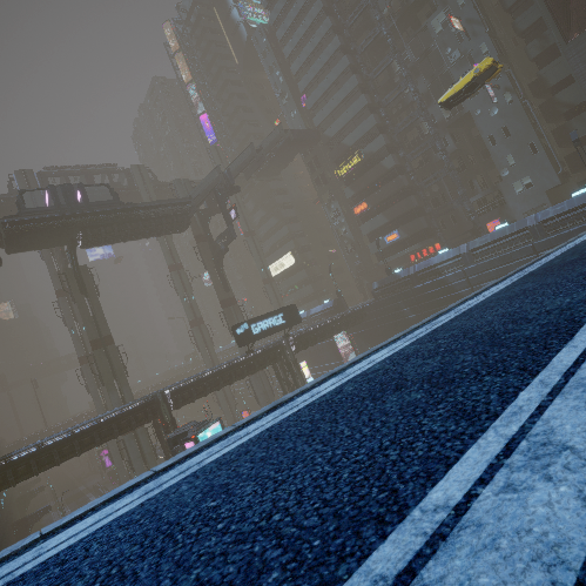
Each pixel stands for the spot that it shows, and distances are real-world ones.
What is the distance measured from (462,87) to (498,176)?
75.5ft

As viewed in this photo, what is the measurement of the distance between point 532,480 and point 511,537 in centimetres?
39

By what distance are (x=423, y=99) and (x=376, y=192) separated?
1232 cm

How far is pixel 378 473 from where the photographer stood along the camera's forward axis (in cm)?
240

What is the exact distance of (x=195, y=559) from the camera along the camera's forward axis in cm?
217

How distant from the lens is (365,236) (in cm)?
5953

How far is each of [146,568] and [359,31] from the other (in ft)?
205

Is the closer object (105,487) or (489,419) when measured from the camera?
(489,419)

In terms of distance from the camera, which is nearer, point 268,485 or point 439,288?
point 268,485

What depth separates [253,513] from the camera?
2484 mm

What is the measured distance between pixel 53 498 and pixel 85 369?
3854 cm

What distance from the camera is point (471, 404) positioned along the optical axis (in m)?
2.95

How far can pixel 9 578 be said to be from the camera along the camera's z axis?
9.60 ft

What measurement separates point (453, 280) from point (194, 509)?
126ft

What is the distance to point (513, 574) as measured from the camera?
1347 millimetres

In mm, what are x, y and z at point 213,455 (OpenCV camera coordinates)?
(-943, 1889, 4319)

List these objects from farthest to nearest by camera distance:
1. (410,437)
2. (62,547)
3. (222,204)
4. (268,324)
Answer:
(222,204), (268,324), (62,547), (410,437)

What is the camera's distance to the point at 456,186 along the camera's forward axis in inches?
1940

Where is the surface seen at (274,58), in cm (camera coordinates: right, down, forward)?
(-328, -3862, 6188)

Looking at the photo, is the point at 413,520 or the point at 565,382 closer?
the point at 413,520

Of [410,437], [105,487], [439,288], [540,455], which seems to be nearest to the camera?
[540,455]

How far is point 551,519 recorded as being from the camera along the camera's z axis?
1543mm

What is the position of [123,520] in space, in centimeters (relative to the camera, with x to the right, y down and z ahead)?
(-152, 204, 326)
